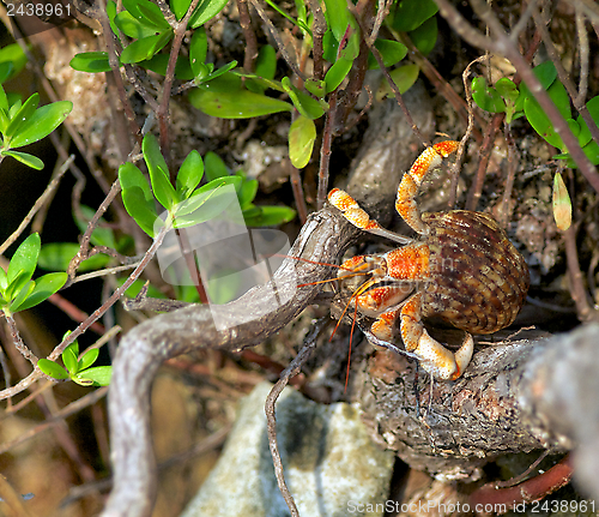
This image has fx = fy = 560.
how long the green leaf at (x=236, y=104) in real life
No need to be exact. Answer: 26 mm
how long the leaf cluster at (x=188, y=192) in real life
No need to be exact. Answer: 40 mm
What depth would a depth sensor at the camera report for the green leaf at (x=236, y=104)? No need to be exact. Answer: 139 mm
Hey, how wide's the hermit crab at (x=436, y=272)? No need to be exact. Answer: 52 mm
